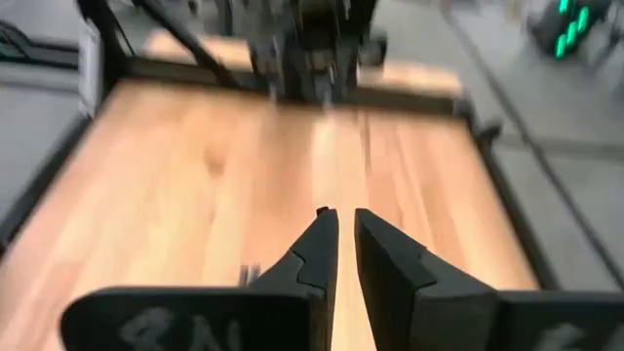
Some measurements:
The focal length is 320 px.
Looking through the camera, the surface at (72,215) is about 42.1 cm away.
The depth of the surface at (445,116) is 70.7 cm.
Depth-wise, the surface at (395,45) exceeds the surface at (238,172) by 229.2 cm.
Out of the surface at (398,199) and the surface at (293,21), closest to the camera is the surface at (293,21).
